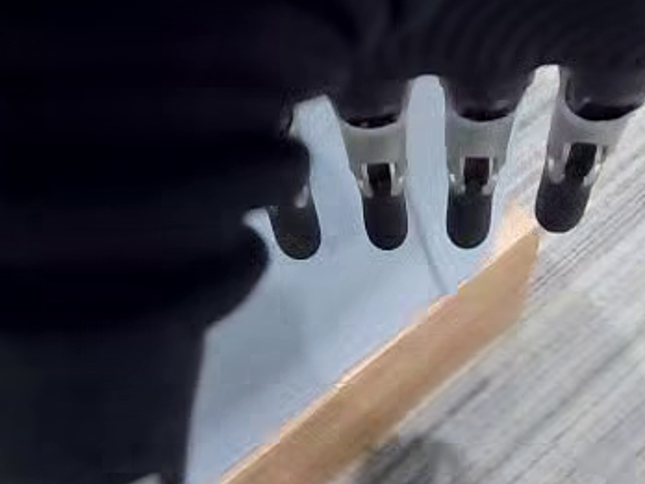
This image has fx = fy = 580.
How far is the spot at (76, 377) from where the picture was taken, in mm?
From the lens, the spot at (76, 377) is about 61 mm away.
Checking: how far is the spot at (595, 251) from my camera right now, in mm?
The z-distance from the camera to the spot at (595, 251) is 636 mm.
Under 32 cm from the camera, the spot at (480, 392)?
no
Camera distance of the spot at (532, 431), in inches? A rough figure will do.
The camera sees the spot at (532, 431) at a depth of 22 in.
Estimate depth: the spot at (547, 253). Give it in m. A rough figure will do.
The camera is separated from the spot at (547, 253) by 0.64 m.
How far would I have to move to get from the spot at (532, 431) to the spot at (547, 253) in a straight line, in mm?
Measured in 3D, the distance from the spot at (532, 431) to the spot at (547, 253) is 204 mm.
